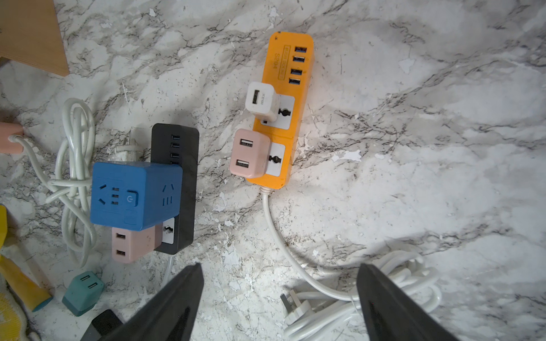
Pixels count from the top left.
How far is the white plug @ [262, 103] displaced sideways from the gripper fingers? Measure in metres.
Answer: left by 0.012 m
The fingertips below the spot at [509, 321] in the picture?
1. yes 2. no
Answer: 2
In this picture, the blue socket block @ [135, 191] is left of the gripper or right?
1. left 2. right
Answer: 1
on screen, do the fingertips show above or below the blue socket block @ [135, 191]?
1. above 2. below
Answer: 2
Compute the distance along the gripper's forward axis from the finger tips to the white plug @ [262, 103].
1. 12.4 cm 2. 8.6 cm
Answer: 1
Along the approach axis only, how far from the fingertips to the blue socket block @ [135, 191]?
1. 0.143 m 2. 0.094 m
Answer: 2
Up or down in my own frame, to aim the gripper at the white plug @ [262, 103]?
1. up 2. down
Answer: 1
